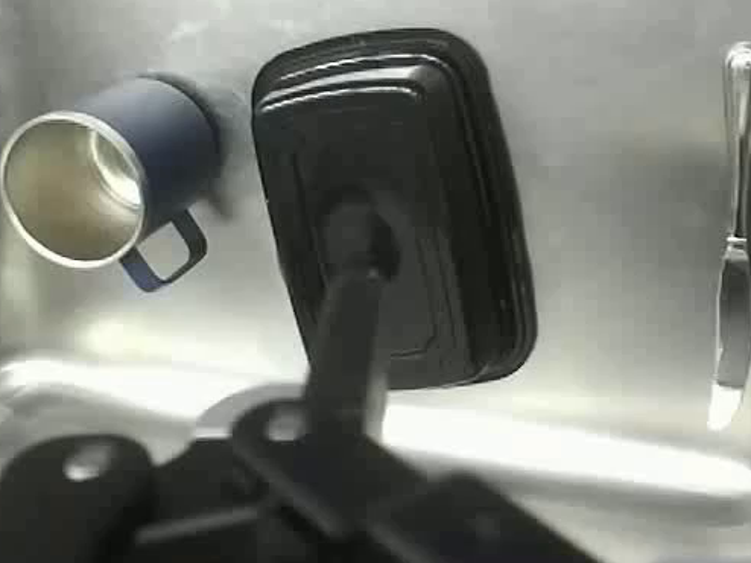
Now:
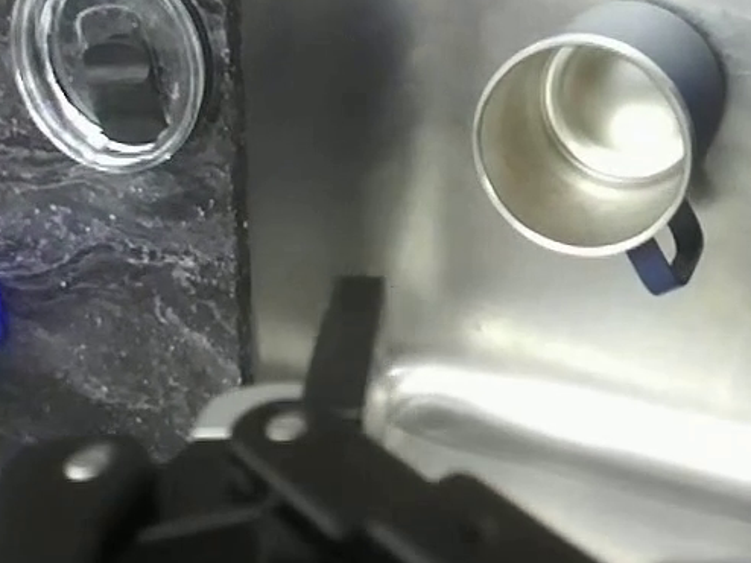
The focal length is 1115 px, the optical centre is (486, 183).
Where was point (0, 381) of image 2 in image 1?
out of view
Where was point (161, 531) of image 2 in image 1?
on the gripper
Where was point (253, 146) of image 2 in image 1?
out of view
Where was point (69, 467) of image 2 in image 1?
on the gripper
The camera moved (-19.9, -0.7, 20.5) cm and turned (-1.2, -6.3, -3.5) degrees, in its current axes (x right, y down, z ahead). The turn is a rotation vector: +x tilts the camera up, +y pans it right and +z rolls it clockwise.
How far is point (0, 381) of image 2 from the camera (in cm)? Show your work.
Same point in image 1: out of view, so can't triangulate
Depth: about 54.4 cm
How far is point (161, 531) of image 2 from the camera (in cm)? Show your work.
Same point in image 1: it moves with the camera, so can't triangulate
Depth: about 10.9 cm
